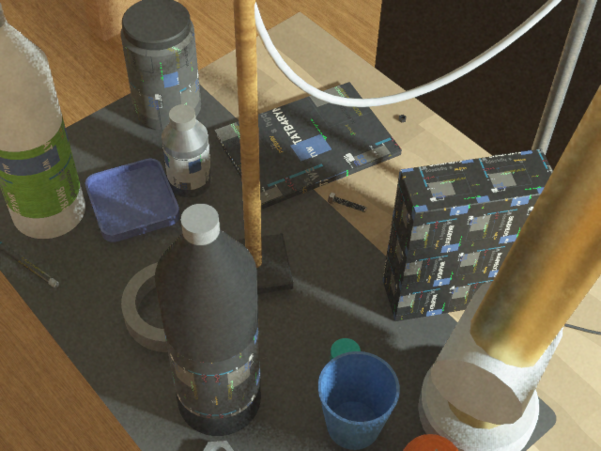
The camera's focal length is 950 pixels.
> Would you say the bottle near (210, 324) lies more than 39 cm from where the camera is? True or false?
True.
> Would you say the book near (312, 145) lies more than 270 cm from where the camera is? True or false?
False.
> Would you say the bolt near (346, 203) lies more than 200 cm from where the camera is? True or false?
False.
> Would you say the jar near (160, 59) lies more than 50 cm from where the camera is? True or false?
True.
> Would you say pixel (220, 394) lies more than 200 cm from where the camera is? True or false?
False.
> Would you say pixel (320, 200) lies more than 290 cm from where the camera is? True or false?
False.
